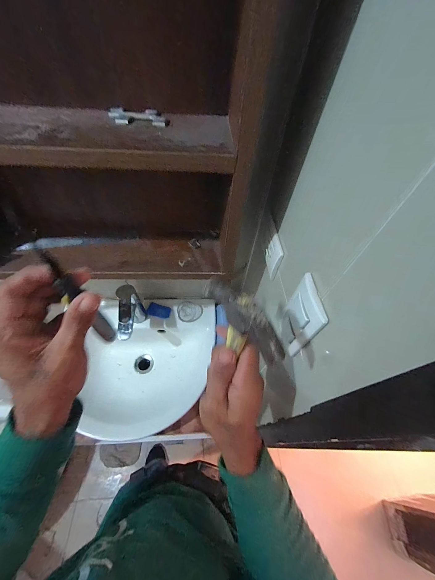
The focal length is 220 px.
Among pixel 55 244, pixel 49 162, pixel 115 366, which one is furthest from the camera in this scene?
pixel 115 366

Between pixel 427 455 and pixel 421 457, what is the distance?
1.14 inches

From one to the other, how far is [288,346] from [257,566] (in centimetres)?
25.6

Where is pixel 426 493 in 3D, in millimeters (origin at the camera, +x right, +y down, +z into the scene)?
(924, 901, 968)

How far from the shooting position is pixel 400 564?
85.8 centimetres

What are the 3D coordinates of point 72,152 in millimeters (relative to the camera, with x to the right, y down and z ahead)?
(-159, -150, 240)

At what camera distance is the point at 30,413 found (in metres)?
0.20

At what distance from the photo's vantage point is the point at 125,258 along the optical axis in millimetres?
423

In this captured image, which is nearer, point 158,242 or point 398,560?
point 158,242

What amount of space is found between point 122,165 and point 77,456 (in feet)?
4.47

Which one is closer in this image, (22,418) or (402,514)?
(22,418)

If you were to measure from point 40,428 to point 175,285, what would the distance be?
0.55m

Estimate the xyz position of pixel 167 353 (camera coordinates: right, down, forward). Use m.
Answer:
(-0.172, 0.219, 0.752)

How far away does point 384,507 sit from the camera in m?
0.97

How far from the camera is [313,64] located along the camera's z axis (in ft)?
0.97

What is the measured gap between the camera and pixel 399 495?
3.332 feet

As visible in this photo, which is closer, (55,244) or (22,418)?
(22,418)

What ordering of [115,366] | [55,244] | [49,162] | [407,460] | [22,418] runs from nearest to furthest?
1. [22,418]
2. [49,162]
3. [55,244]
4. [115,366]
5. [407,460]

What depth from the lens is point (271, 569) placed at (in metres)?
0.25

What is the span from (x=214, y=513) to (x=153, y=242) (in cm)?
48.3

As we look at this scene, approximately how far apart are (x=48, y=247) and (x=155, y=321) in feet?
1.15

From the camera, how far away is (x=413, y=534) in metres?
0.85

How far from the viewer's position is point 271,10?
0.26 m
